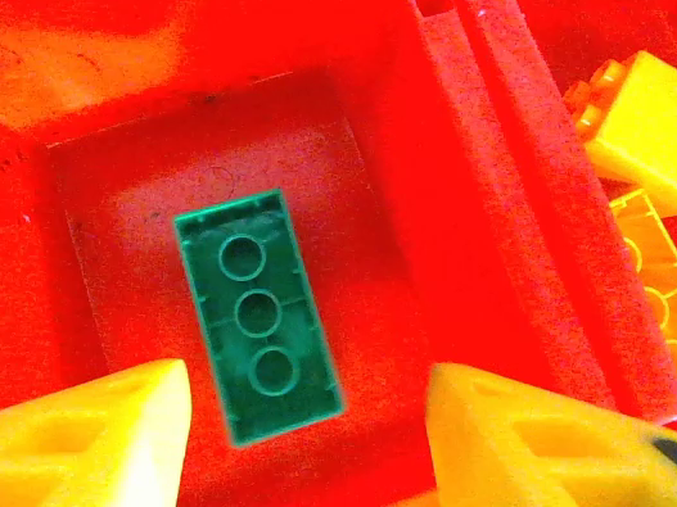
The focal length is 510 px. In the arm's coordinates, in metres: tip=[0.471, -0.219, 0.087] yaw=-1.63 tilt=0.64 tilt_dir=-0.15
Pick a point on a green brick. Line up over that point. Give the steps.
Green brick: at (258, 316)
Going straight down, the gripper lands at: (296, 357)
Offset right in the image ~ -0.011 m
Offset up in the image ~ 0.011 m
Image right, in the arm's axes = (cos(yaw), sin(yaw)) = (cos(-1.63), sin(-1.63)) = (-0.059, -0.998)
Image up, in the arm's axes = (-sin(yaw), cos(yaw)) = (0.998, -0.059)
Move = offset right * image right + offset up * image up = -0.011 * (-0.059, -0.998) + 0.011 * (0.998, -0.059) = (0.012, 0.010) m
Goal = tip + move = (0.471, -0.219) + (0.012, 0.010) = (0.483, -0.209) m
Distance to move = sqrt(0.012**2 + 0.010**2) = 0.016 m
Lined up before moving (within 0.02 m)? 0.016 < 0.02, so yes
